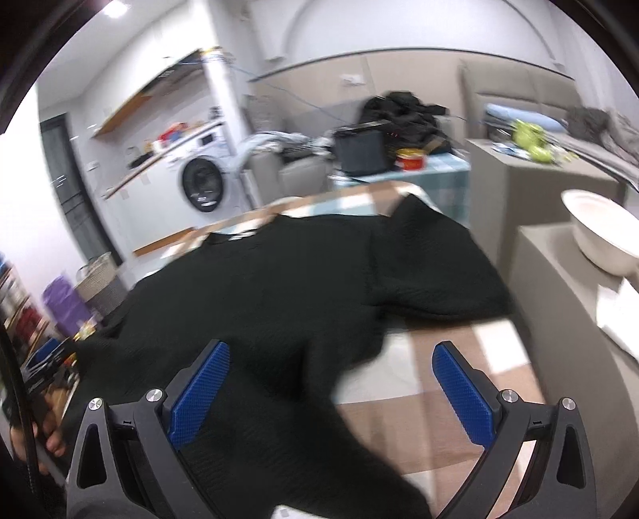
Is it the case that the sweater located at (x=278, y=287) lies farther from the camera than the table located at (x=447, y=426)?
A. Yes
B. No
A
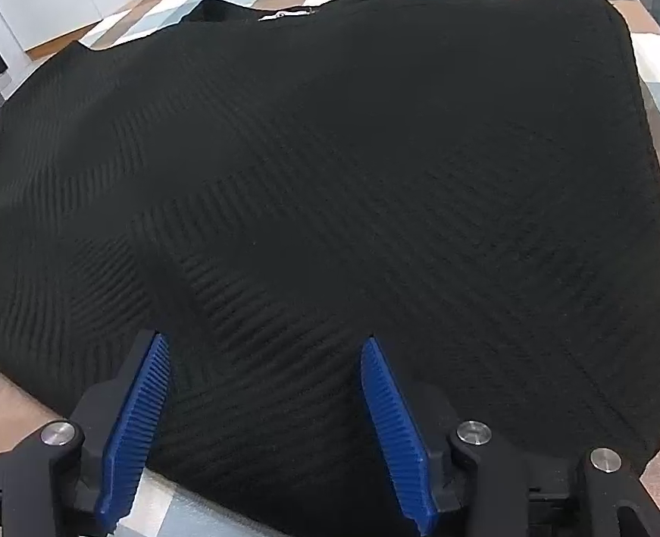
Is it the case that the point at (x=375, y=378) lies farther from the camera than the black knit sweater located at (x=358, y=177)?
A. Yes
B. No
B
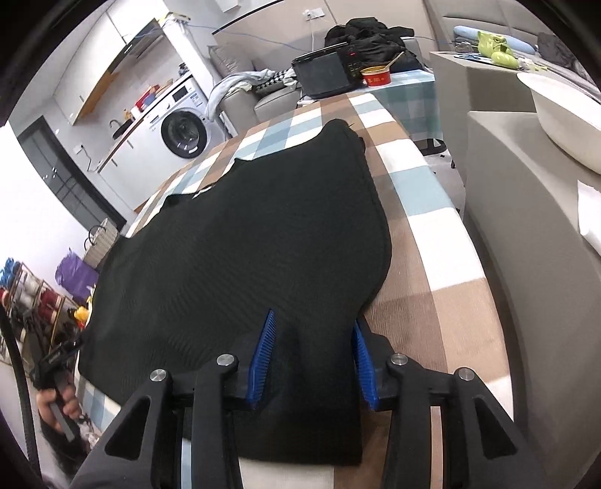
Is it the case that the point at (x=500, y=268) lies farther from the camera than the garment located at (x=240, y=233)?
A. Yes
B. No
B
